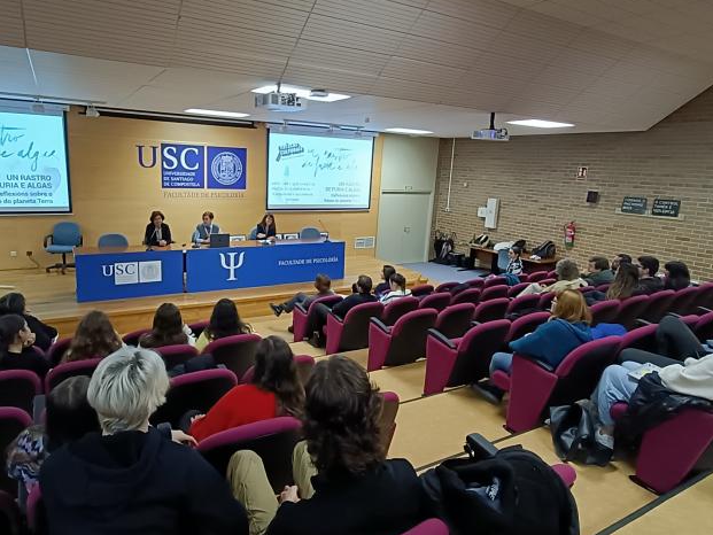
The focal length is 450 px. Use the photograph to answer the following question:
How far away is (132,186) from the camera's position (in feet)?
26.2

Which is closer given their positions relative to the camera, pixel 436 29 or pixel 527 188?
pixel 436 29

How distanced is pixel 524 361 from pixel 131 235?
755cm

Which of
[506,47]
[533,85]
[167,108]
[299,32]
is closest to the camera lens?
[299,32]

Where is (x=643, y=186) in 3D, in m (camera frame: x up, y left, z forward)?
(1.42, -4.88, 8.16)

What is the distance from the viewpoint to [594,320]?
14.2 ft

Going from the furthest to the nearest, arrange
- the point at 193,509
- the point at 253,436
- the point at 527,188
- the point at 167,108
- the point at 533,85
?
1. the point at 527,188
2. the point at 167,108
3. the point at 533,85
4. the point at 253,436
5. the point at 193,509

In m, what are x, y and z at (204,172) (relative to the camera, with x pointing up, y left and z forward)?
(1.92, 3.07, 8.62)

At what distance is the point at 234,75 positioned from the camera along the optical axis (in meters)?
4.49

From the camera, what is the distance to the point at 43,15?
311 cm

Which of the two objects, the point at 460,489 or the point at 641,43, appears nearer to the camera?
the point at 460,489

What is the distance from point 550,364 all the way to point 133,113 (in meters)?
7.73

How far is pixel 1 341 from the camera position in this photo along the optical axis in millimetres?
2513

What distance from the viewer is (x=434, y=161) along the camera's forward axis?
1205 centimetres

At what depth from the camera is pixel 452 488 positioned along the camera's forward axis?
1226mm

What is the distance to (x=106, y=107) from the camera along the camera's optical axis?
23.8 ft

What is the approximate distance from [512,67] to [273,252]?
4.36m

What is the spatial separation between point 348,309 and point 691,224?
20.1 feet

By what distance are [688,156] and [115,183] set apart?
9.66 meters

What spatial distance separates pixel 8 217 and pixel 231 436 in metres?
7.68

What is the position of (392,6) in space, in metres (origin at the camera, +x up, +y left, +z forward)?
(2.33, -0.30, 3.94)

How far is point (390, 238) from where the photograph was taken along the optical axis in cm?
1169

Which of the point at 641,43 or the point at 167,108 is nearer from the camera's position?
the point at 641,43
